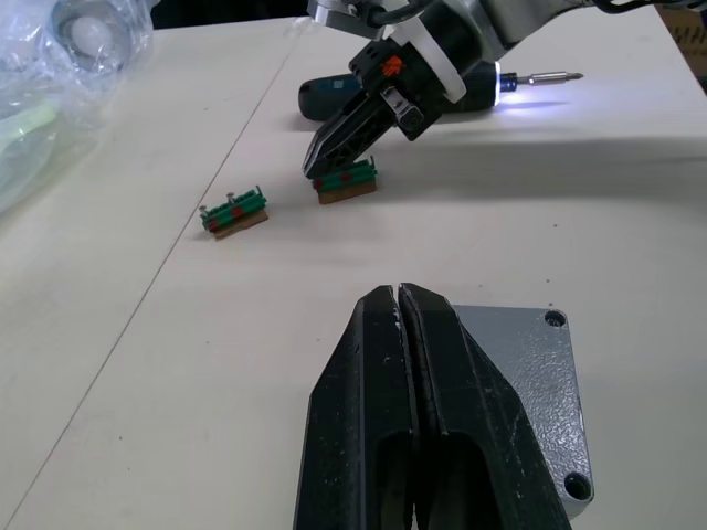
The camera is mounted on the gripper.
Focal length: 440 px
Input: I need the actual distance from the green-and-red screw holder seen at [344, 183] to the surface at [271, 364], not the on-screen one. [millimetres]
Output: 147 millimetres
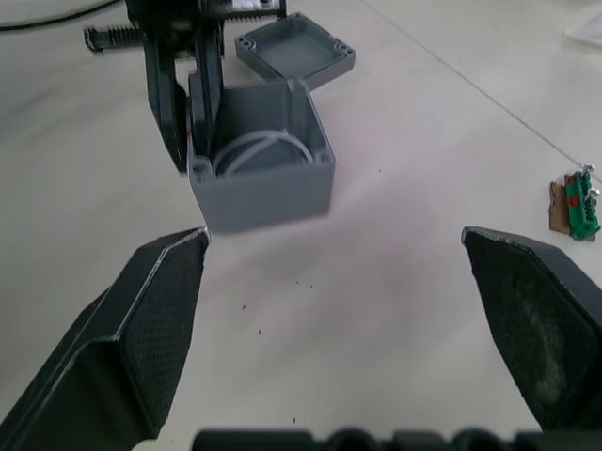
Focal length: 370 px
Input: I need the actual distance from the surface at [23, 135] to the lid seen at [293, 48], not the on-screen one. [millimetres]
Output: 220 millimetres
